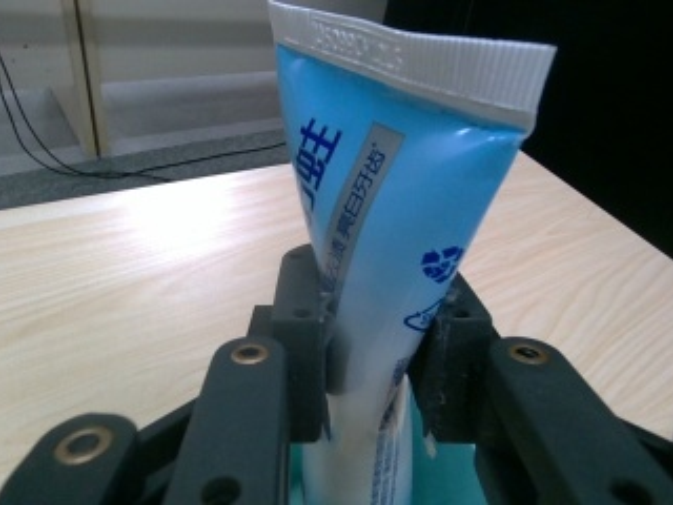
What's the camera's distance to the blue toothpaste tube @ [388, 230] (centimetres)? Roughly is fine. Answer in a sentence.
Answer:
From where the picture was taken, the blue toothpaste tube @ [388, 230] is about 7 cm away.
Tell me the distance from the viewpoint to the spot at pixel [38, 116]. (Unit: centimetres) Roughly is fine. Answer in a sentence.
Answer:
The z-distance from the camera to the spot at pixel [38, 116] is 142 cm.
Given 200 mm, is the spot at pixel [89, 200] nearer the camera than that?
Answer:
no
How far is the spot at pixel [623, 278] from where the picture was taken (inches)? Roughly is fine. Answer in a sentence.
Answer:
In camera coordinates, the spot at pixel [623, 278] has a depth of 17 in.
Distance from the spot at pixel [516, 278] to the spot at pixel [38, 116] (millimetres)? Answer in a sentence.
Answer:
In the real scene, the spot at pixel [38, 116] and the spot at pixel [516, 278] are separated by 1579 mm, point to point.
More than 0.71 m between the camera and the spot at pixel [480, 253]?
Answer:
no
